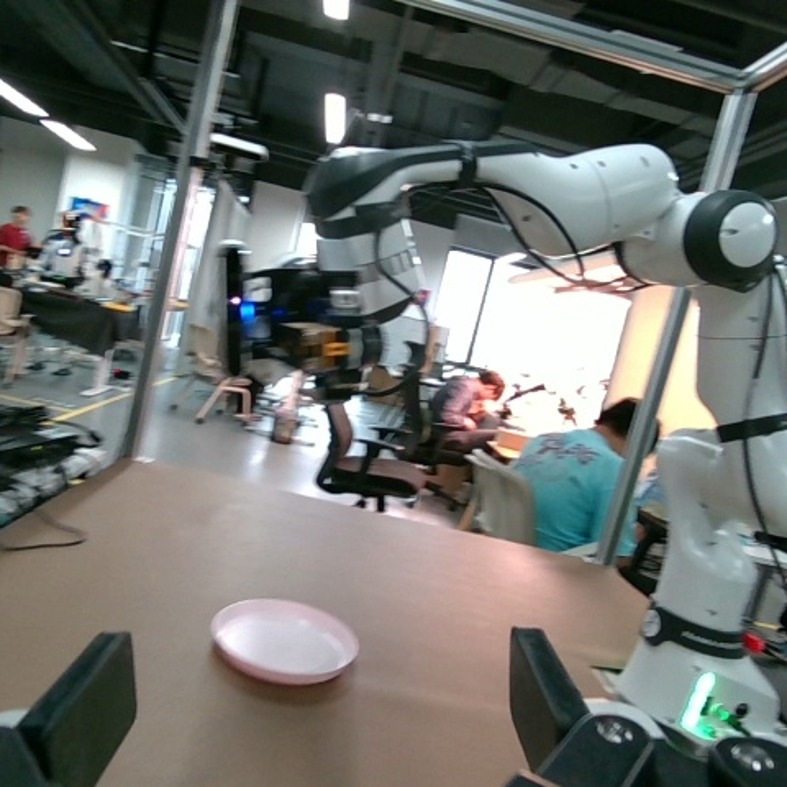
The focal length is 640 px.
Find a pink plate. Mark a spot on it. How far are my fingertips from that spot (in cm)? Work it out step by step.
Where the fingertips would meet: pixel (325, 641), depth ≈ 16.4 cm
Pink plate: pixel (284, 640), depth ≈ 80.8 cm
Forward = object depth − fingertip depth = 80.8 − 16.4 = 64.4 cm
Right of the fingertips ≈ -9.3 cm
Down from the fingertips ≈ 24.3 cm
Straight-line distance = √(forward² + right² + down²) = √(64.4² + (-9.3)² + 24.3²) = 69.5 cm
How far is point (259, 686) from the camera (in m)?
0.718
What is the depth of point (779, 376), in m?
0.744
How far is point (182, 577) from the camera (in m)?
0.940
